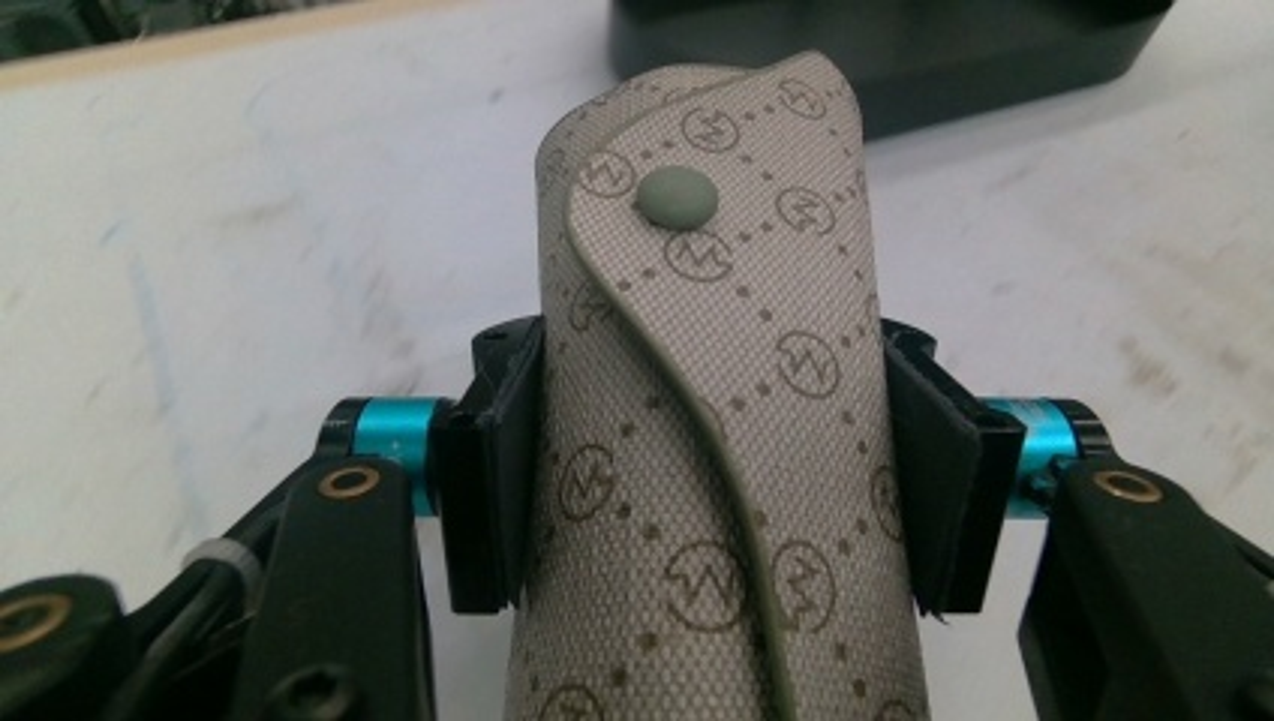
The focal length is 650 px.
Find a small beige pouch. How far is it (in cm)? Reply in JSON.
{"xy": [722, 437], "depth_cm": 7.9}
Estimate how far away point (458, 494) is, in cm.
7.9
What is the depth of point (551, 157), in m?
0.114
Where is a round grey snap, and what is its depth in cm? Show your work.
Pixel: (677, 196)
Edges: (638, 186), (715, 212)
Apparent size = √((715 - 638)² + (212 - 186)²) = 81 px
True size ≈ 1.2 cm
Depth = focal length · true size / apparent size = 650 · 1.2 / 81 = 9.6 cm
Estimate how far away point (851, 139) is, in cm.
11.3
